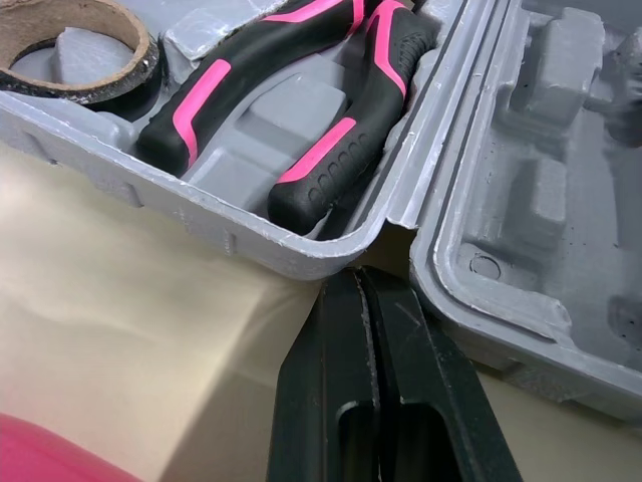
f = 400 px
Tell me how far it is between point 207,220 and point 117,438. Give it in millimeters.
48 millimeters

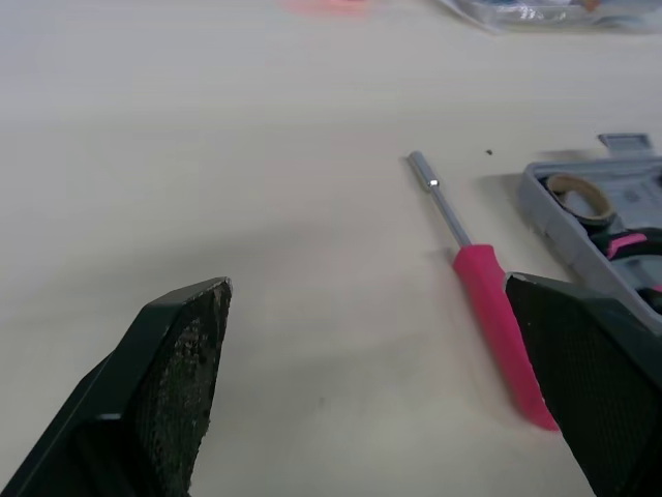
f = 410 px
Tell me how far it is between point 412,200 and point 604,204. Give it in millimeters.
106 millimeters

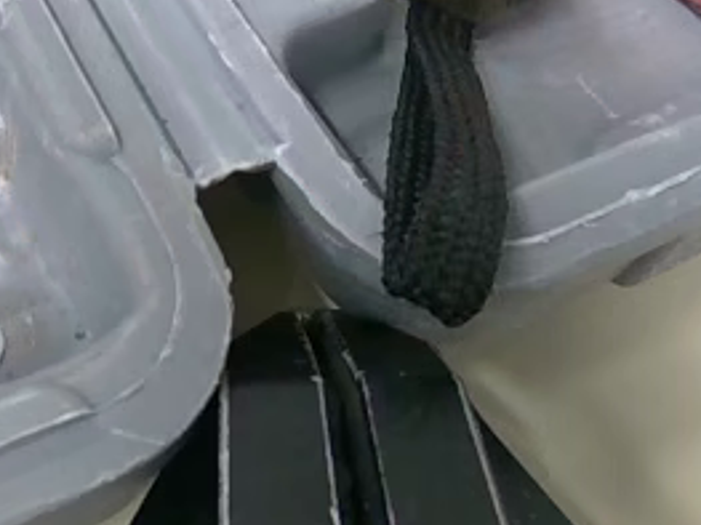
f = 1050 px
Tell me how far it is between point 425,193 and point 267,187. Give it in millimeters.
13 millimeters

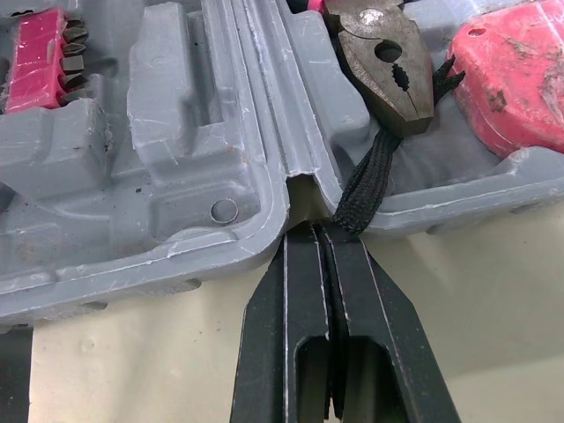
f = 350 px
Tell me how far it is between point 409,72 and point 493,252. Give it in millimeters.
63 millimeters

